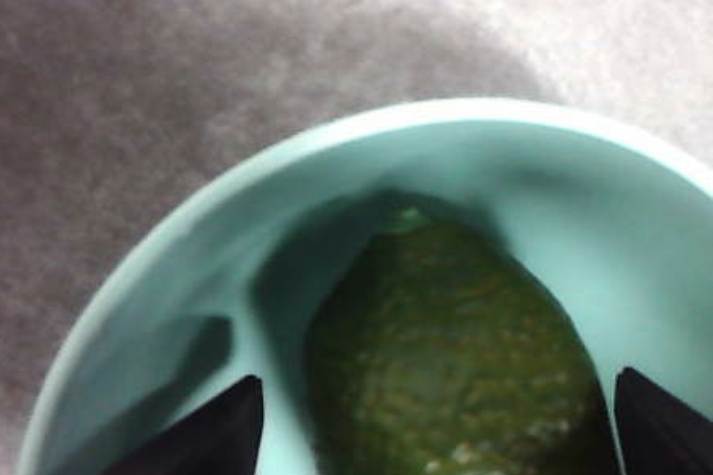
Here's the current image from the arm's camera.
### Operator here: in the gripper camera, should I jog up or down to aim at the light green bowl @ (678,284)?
Up.

